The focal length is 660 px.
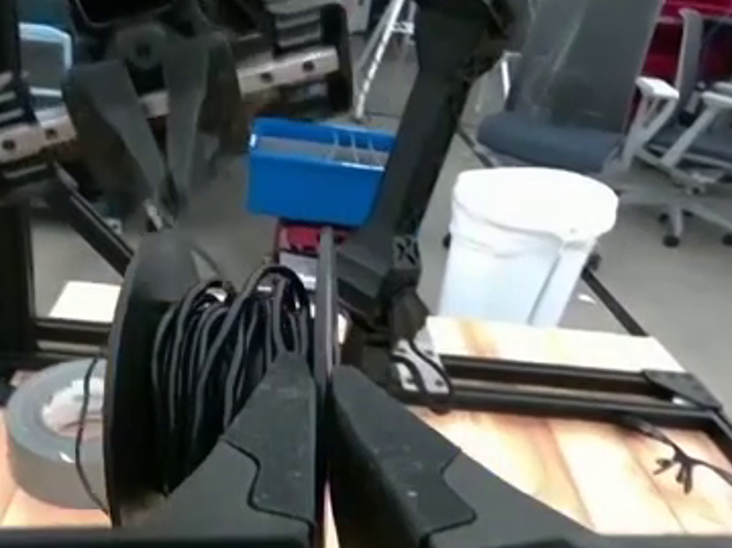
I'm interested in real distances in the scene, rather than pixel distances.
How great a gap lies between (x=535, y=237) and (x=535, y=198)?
118 millimetres

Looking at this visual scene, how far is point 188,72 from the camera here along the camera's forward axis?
254 millimetres

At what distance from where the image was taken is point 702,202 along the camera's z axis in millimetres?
3911

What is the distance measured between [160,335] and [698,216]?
4.105 meters

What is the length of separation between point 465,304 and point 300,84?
169.1 centimetres

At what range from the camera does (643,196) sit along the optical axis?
3.641m

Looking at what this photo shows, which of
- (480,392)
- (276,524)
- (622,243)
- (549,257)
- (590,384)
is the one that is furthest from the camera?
(622,243)

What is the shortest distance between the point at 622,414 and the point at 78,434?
53.9 centimetres

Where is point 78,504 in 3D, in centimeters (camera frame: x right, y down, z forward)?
(-22.5, 18.1, 48.7)

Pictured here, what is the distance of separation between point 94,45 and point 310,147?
1884 mm

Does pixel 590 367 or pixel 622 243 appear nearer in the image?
pixel 590 367

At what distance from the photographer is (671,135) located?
3444 millimetres

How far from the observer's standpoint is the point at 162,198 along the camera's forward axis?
22.5 cm

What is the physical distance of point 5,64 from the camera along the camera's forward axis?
48.4 cm

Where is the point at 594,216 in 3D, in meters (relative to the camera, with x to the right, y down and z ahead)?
(0.573, -0.146, 1.809)

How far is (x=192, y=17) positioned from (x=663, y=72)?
12.199 ft

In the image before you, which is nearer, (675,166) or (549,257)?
(549,257)

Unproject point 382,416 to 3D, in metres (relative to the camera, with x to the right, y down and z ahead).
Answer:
(0.002, 0.018, 0.085)

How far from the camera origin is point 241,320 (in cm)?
13.3

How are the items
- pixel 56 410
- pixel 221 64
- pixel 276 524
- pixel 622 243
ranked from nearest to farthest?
pixel 276 524
pixel 221 64
pixel 56 410
pixel 622 243

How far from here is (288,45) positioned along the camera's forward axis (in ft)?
0.977

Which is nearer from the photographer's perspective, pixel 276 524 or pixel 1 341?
pixel 276 524

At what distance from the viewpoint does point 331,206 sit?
2.067 metres
